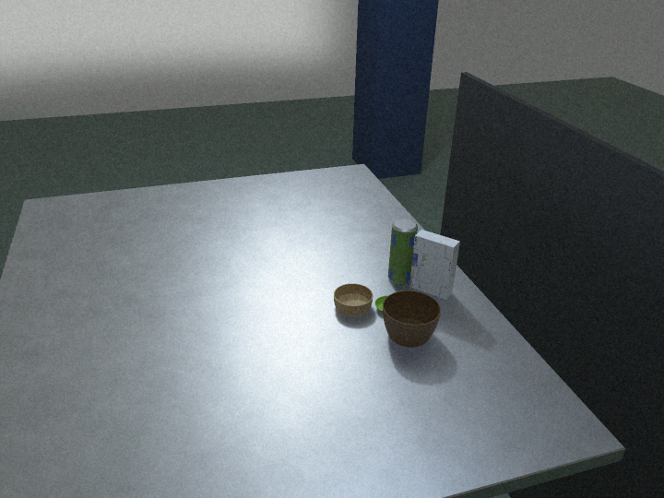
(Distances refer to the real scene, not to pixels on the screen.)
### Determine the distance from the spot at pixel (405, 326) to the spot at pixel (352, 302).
Roughly 171 millimetres

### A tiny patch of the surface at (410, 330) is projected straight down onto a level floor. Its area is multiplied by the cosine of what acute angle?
Roughly 84 deg

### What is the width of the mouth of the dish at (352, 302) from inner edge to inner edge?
Roughly 75 millimetres

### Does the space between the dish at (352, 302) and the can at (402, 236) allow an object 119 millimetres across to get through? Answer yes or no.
No

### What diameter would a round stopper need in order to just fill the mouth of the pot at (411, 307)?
Roughly 103 millimetres

